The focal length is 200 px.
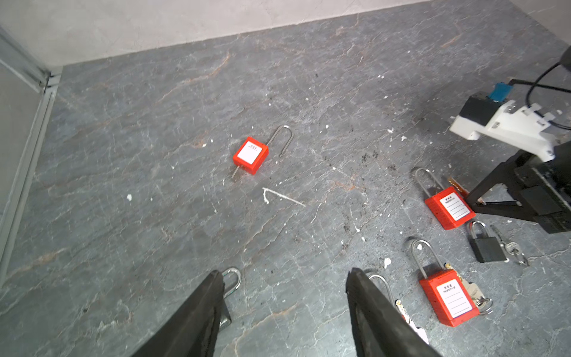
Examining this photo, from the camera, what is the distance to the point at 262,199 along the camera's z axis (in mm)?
301

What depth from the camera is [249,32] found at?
47.1 centimetres

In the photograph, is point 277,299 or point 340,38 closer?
point 277,299

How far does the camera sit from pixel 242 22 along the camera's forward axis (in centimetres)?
47.2

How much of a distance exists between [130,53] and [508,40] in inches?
34.04

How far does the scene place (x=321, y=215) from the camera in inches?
11.46

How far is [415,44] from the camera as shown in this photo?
460 millimetres

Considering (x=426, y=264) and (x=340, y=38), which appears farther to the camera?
(x=340, y=38)

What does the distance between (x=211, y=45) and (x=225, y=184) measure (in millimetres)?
322

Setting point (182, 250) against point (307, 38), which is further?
point (307, 38)

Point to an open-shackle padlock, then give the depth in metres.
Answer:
(250,154), 0.310 metres

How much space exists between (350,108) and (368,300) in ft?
1.153

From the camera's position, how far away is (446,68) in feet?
1.396

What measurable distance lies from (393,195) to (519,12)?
64.4cm

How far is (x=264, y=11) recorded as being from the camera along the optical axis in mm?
471

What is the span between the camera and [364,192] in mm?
306

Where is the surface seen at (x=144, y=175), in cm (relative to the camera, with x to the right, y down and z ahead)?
(-22.3, 0.9, 31.8)

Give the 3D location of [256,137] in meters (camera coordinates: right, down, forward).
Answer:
(-0.050, -0.051, 0.348)
